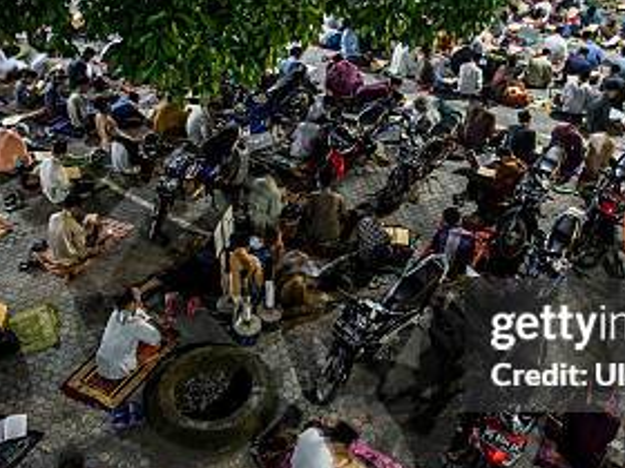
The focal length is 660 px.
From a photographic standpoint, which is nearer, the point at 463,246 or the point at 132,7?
the point at 132,7

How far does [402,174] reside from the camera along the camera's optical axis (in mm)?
13139

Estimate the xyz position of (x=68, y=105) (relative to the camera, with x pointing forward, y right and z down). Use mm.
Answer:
(15665, -5720, -3041)

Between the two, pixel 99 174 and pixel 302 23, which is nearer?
pixel 302 23

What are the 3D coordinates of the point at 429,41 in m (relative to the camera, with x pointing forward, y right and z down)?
(8.94, 1.63, -2.68)

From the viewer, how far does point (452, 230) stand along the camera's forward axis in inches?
423

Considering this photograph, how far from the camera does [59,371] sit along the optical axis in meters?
9.61

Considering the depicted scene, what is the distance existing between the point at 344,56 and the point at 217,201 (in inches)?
342

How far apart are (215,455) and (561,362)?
5142 mm

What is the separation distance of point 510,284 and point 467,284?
77cm

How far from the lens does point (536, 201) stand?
11.5 metres

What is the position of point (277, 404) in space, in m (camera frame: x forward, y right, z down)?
(9.09, -0.45, 2.28)

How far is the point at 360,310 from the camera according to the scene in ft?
30.2

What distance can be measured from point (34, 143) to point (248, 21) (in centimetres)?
993

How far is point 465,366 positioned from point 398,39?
4.80 m

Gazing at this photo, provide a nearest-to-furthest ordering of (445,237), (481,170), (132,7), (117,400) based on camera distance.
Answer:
(132,7)
(117,400)
(445,237)
(481,170)

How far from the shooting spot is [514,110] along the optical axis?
1729 cm

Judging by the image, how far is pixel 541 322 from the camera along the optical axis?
10513mm

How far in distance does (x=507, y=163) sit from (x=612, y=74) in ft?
23.1

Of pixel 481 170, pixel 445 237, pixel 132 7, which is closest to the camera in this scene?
pixel 132 7

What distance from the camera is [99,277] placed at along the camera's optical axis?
1143 centimetres

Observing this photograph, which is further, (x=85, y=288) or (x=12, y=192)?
(x=12, y=192)

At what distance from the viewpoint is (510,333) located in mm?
10274
